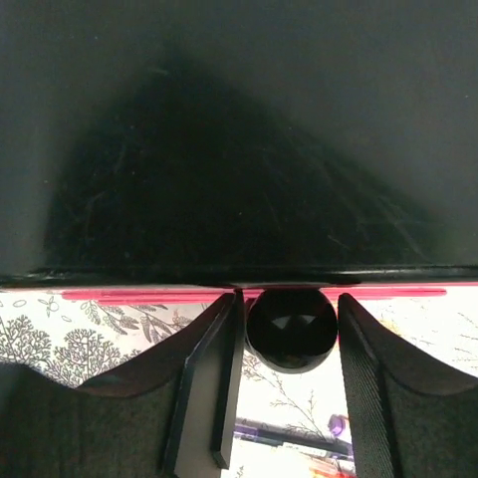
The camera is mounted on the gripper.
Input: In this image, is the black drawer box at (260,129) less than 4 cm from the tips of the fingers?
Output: nope
